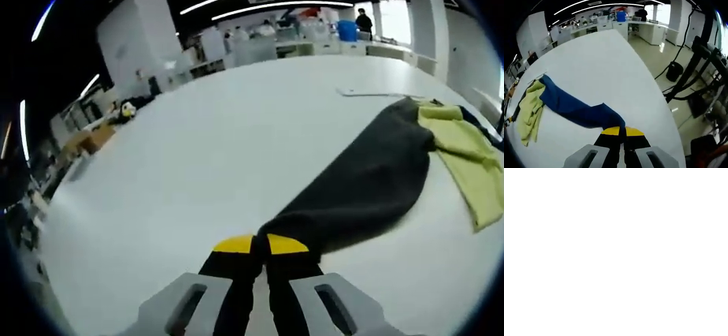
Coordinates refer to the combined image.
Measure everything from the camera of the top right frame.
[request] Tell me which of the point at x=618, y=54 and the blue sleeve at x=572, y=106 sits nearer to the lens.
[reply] The blue sleeve at x=572, y=106.
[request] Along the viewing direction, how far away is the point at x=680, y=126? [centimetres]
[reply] Roughly 69.4 centimetres.
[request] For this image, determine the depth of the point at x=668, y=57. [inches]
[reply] Roughly 67.2 inches.
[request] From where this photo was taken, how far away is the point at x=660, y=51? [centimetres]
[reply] Roughly 193.8 centimetres.
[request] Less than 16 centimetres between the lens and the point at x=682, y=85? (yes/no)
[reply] No.
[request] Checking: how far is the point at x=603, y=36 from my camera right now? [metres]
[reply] Roughly 0.521 metres.
